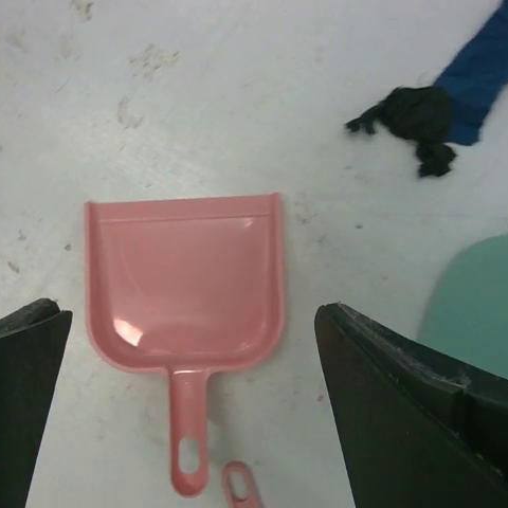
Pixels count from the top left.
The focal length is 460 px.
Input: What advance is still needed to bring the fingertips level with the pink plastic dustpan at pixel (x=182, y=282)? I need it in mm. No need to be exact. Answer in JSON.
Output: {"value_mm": 124}
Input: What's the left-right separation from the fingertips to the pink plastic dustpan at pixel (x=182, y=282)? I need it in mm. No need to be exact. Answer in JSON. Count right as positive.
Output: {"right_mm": -9}
